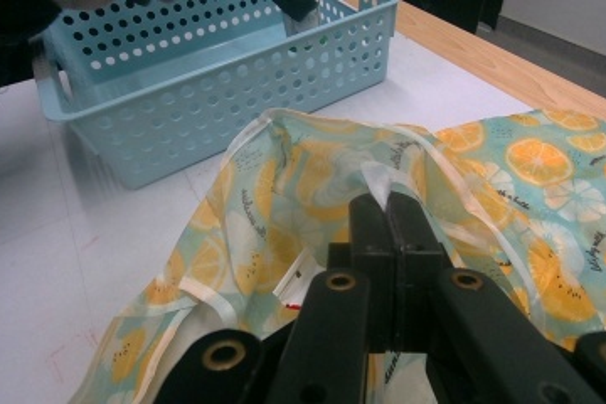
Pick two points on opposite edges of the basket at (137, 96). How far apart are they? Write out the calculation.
Actual size ≈ 26.0 cm
Edge pixels: (41, 97), (365, 88)
Size in pixels = √((365 - 41)² + (97 - 88)²) = 324 px
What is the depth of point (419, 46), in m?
0.42
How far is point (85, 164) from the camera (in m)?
0.33
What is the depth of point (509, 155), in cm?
29.6
